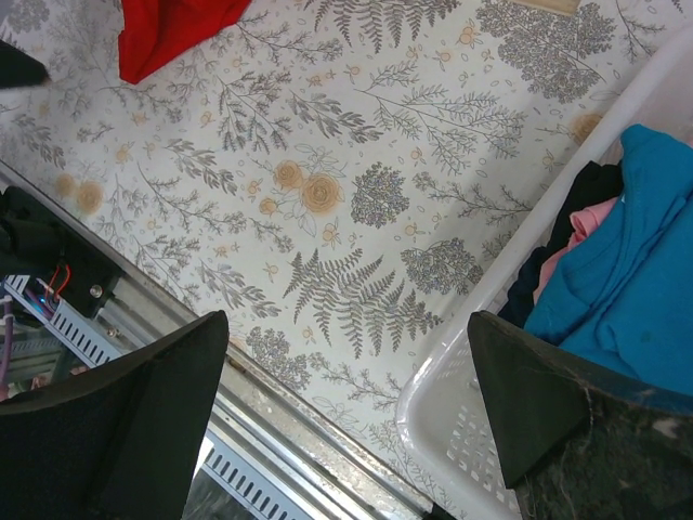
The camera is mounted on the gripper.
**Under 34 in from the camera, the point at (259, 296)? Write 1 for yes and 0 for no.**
1

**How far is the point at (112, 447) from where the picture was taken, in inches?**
3.1 in.

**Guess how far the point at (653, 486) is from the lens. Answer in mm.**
61 mm.

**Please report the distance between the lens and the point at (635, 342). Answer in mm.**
238 mm.

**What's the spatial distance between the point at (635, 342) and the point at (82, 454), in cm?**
26.7 cm.

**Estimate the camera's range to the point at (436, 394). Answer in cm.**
31.8 cm.

